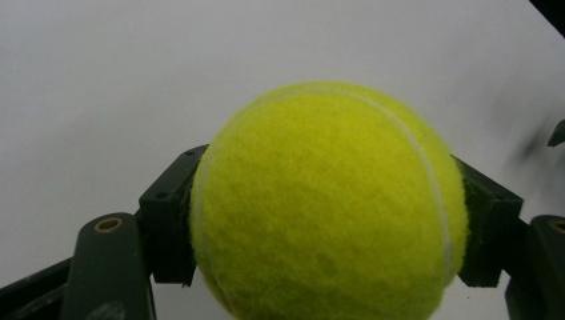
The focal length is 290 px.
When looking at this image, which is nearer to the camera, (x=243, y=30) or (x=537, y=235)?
(x=537, y=235)

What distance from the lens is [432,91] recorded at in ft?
0.805

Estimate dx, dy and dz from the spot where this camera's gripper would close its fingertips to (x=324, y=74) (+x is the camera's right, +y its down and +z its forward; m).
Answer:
(0.021, -0.065, 0.101)

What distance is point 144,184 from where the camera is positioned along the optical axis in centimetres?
15.3

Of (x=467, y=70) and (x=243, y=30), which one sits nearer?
(x=243, y=30)

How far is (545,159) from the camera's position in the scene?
0.878ft

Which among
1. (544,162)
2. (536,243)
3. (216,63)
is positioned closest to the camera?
(536,243)

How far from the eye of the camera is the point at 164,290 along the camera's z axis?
0.466 ft

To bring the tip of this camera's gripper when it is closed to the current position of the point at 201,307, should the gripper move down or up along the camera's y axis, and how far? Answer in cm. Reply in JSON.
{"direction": "down", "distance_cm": 7.2}

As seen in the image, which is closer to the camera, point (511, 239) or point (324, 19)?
point (511, 239)

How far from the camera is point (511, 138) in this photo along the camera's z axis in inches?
10.27

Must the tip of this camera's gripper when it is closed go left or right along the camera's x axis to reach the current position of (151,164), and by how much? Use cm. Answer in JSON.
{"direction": "left", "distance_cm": 8.1}

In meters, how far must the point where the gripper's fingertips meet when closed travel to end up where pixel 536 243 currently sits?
0.069

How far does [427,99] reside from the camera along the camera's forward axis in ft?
0.789

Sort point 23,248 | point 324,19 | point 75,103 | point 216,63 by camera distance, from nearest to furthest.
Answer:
point 23,248, point 75,103, point 216,63, point 324,19

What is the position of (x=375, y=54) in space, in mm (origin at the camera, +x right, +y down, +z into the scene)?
(76, -87, 236)

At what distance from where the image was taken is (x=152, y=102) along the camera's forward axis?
6.57 inches

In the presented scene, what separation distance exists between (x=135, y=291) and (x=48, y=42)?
173mm

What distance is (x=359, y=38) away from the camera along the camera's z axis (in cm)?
23.5

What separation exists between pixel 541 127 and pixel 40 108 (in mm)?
399

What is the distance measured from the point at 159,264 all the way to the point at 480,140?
26.9 cm

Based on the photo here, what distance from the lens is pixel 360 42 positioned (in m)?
0.234

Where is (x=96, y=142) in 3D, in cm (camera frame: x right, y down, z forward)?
(-9.8, -1.0, 15.2)

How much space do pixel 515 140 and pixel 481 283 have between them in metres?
0.248

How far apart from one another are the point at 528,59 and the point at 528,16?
0.063 metres

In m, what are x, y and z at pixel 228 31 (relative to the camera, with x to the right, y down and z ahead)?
(-0.037, -0.088, 0.197)

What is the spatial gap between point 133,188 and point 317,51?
0.157 meters
